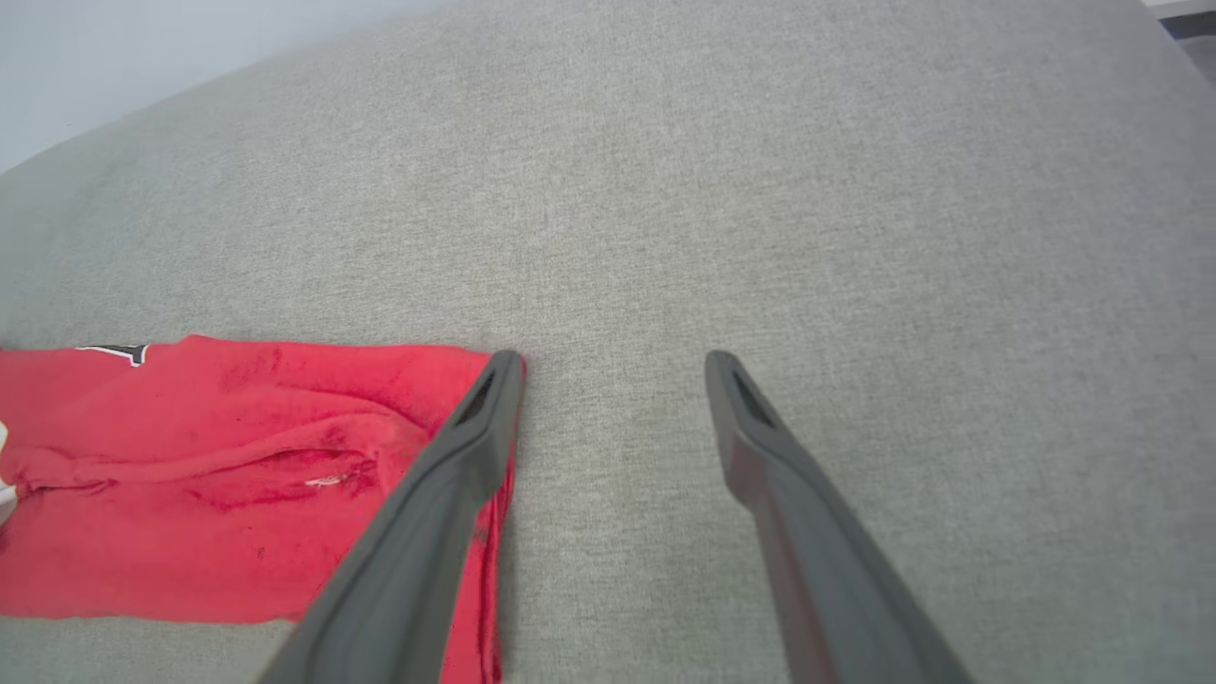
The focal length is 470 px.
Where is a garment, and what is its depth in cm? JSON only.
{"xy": [209, 454], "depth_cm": 21.3}
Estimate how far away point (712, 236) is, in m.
0.208
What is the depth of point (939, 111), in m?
0.210
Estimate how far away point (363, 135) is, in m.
0.290
